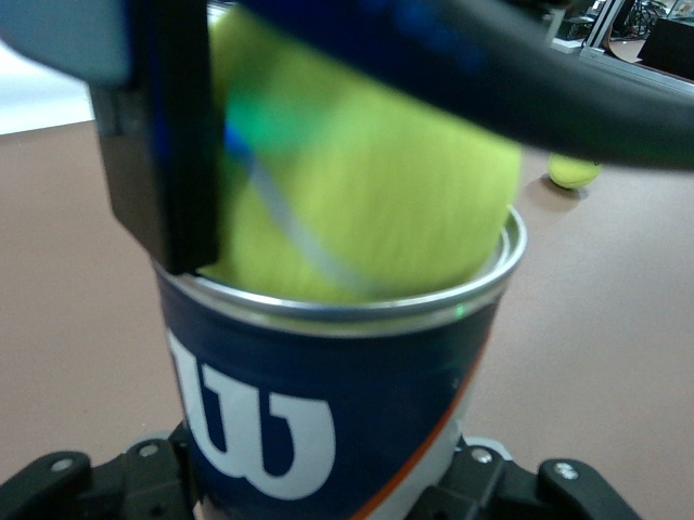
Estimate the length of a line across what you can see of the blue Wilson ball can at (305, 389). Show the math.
Actual span ≈ 6.3 cm
Edge pixels: (184, 409), (478, 361)
Span in pixels = √((478 - 184)² + (409 - 361)²) = 298 px
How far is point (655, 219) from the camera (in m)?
0.547
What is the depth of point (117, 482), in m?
0.099
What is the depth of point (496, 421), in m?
0.289
